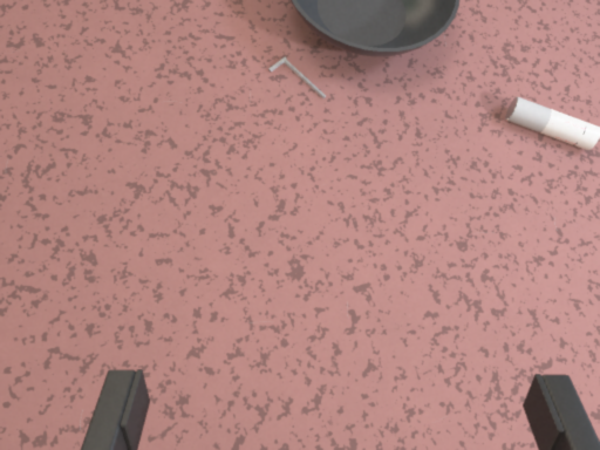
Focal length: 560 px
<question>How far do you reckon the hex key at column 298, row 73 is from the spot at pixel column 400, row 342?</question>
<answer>20.4 centimeters</answer>
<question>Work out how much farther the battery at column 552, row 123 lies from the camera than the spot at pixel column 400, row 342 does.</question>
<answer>5.8 centimeters</answer>
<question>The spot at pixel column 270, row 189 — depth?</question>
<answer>37.5 centimeters</answer>
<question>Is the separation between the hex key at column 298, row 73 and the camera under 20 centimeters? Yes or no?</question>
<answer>no</answer>
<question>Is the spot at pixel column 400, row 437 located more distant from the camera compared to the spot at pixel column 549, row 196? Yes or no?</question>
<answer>no</answer>
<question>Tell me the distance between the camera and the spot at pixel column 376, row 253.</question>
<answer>36.9 centimeters</answer>
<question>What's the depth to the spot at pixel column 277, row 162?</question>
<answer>38.3 centimeters</answer>
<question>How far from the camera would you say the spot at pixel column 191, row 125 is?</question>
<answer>38.4 centimeters</answer>
